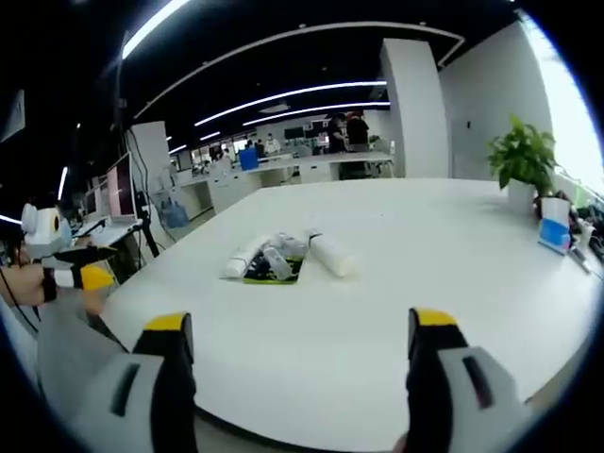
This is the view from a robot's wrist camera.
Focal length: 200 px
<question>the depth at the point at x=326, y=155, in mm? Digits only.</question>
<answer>3186</answer>
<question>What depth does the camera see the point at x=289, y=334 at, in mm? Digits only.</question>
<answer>252</answer>
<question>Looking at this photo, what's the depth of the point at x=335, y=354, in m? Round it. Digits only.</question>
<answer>0.21</answer>
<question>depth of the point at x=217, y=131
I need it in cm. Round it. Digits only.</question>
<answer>510</answer>
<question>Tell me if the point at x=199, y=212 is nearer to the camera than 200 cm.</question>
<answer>no</answer>
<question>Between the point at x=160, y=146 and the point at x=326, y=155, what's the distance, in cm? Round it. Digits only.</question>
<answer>385</answer>
